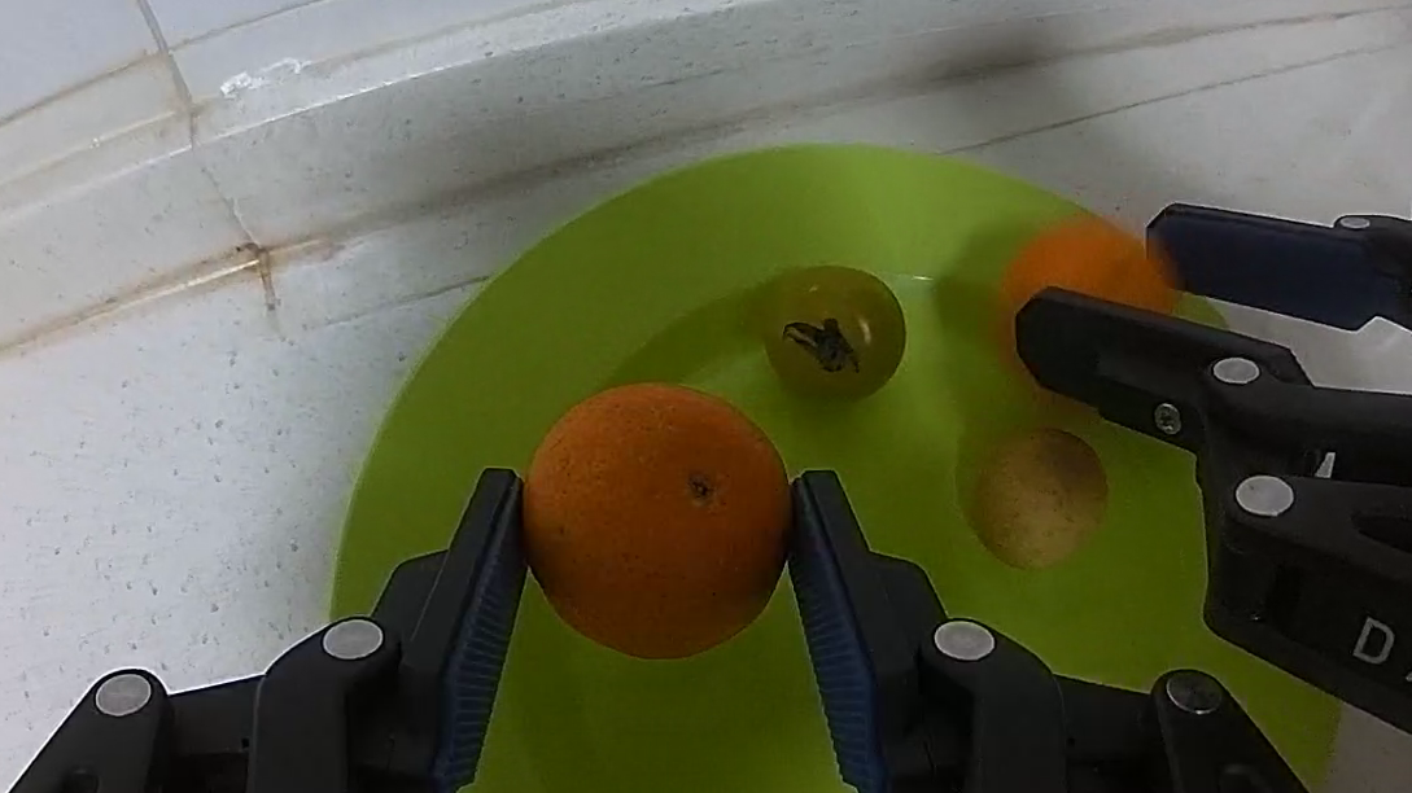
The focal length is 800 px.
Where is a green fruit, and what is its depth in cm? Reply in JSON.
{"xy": [829, 324], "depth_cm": 15.4}
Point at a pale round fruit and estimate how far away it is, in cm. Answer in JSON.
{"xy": [1037, 494], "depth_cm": 13.8}
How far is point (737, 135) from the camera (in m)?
0.225
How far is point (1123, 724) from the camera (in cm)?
6.5
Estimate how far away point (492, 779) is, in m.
0.117
